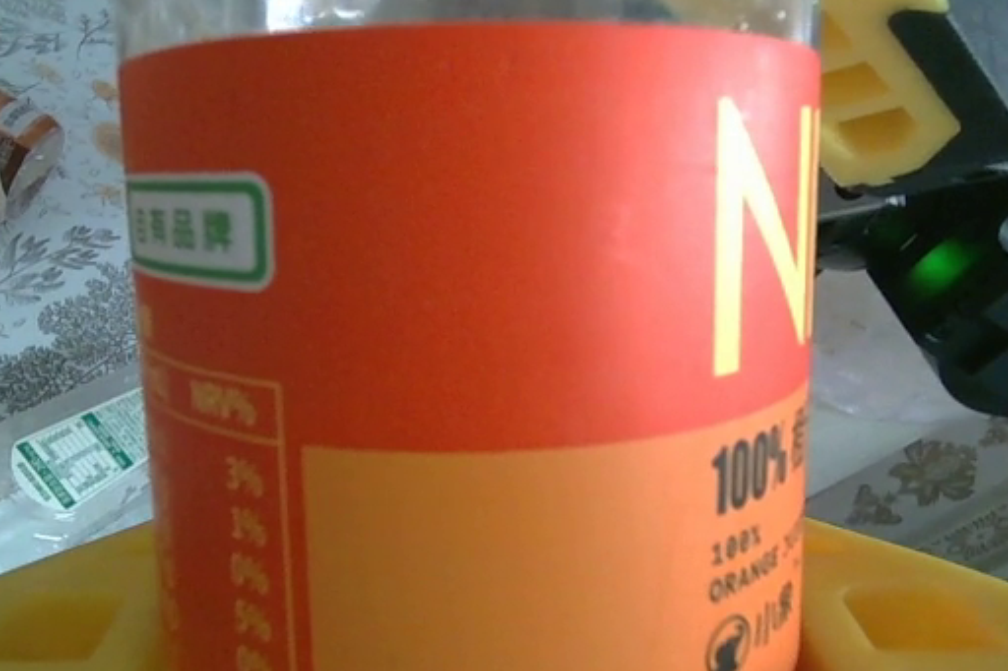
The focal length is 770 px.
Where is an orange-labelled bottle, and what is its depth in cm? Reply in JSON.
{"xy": [469, 60], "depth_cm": 4.4}
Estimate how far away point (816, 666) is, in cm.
6.7
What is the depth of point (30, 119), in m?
0.37
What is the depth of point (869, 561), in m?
0.07
